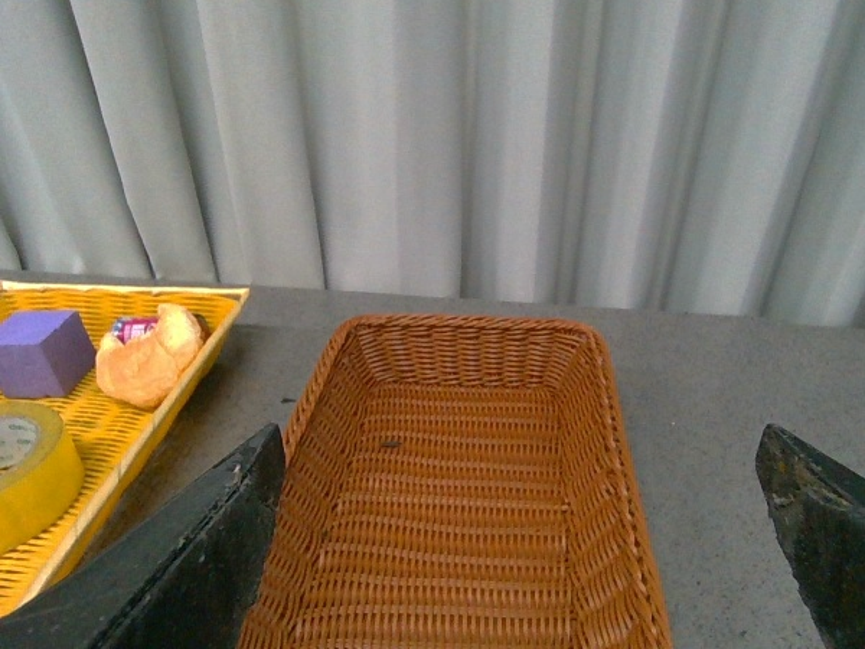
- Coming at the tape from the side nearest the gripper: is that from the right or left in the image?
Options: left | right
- right
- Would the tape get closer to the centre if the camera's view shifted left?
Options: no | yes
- yes
